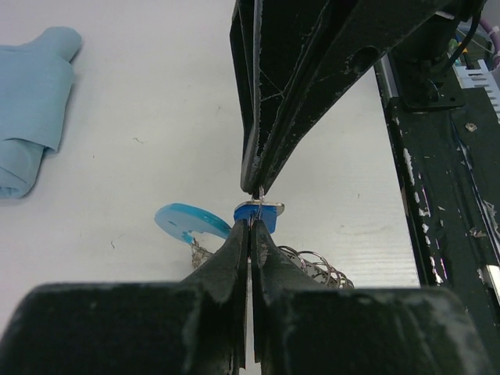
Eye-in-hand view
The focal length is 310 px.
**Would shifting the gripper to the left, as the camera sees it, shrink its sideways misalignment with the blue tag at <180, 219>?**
yes

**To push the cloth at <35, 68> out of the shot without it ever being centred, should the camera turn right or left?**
right

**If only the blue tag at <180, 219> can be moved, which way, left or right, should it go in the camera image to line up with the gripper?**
right

